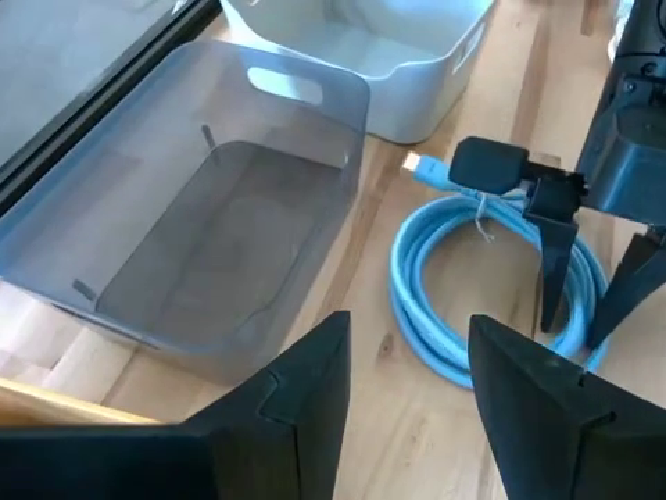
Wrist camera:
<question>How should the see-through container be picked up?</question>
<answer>Grip it gently by its rim or the handle cutout, keeping it level as you lift.</answer>
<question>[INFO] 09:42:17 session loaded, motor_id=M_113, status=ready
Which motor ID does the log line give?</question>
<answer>The motor ID is M_113.</answer>
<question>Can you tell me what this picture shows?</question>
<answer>A wooden surface holds a translucent grey bin, a white bin and a coiled blue cable, with black gripper fingers reaching in from the bottom and right.</answer>
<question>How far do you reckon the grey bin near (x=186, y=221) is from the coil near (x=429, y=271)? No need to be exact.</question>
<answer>Going straight from the grey bin near (x=186, y=221) to the coil near (x=429, y=271) covers 175 mm.</answer>
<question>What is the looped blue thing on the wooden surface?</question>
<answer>It is a coiled blue cable.</answer>
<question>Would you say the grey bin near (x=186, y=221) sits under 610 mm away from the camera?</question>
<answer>Yep</answer>
